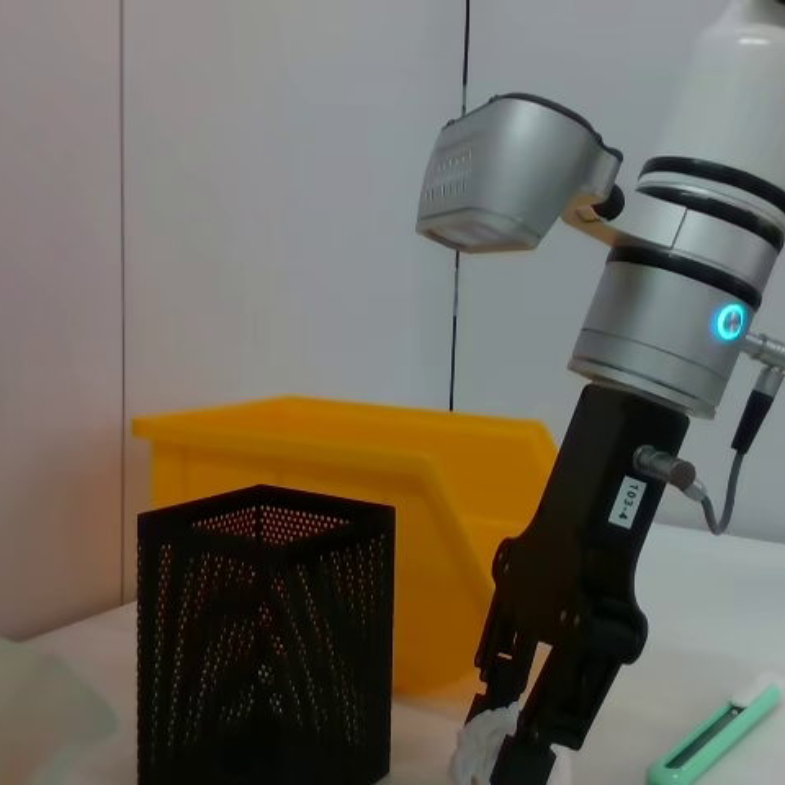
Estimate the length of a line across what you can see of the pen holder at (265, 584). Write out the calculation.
True size ~ 9.5 cm
Opposite edges: (139, 635), (391, 635)
Size in pixels = 391 - 139 = 252 px
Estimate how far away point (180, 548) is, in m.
0.357
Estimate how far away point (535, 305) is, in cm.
88.9
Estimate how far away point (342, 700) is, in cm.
37.1
